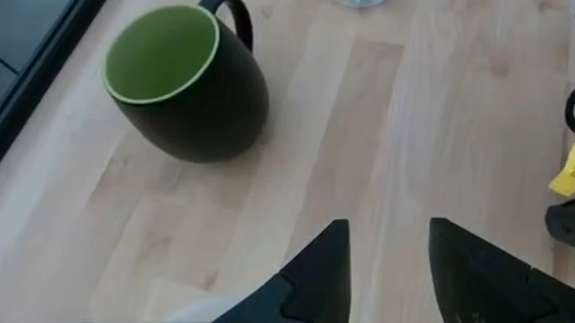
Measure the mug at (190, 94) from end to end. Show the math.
Actual size ≈ 11.5 cm
Endpoints: (164, 8), (211, 162)
Size in pixels = √((211 − 164)² + (162 − 8)²) = 161 px
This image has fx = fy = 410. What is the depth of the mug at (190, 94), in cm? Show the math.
Distance = focal length × actual size / size in pixels = 410 × 11.5 / 161 = 29.3 cm
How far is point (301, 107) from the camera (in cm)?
36.3
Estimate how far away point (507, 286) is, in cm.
6.8
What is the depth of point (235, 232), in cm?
32.1
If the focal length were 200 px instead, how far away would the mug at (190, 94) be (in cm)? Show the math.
Distance = focal length × actual size / size in pixels = 200 × 11.5 / 161 = 14.3 cm
